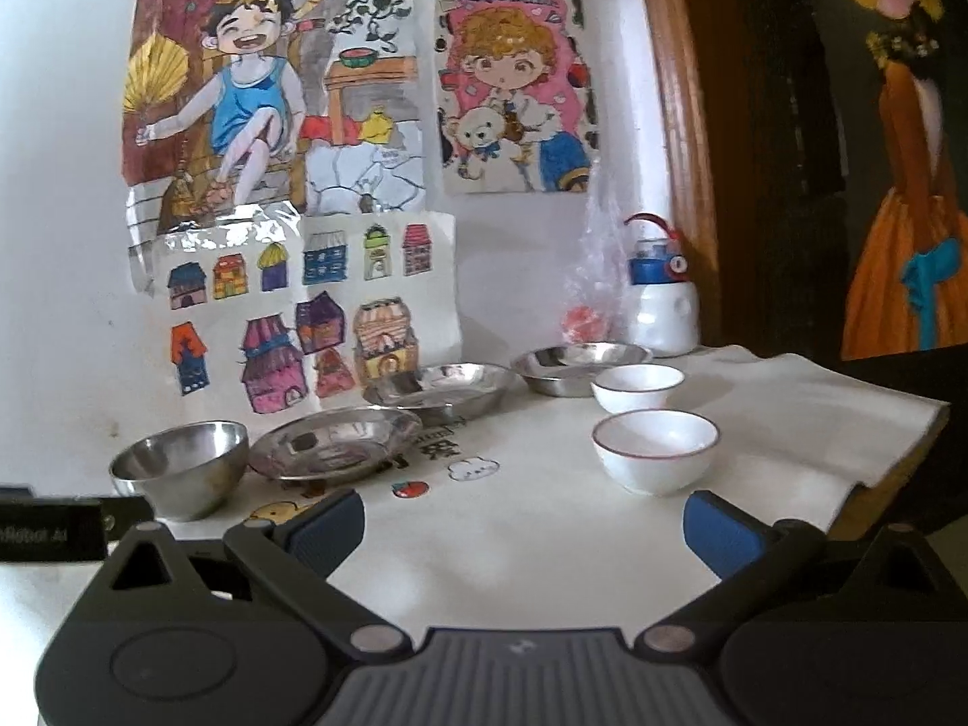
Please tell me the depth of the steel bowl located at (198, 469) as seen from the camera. Looking through the camera, the steel bowl located at (198, 469) is about 0.29 m away.
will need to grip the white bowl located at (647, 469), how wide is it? The white bowl located at (647, 469) has a width of 0.07 m.
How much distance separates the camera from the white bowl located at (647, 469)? The photo places the white bowl located at (647, 469) at a depth of 0.30 m.
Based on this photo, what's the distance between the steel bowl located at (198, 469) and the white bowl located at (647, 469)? As the crow flies, the steel bowl located at (198, 469) to the white bowl located at (647, 469) is 0.30 m.
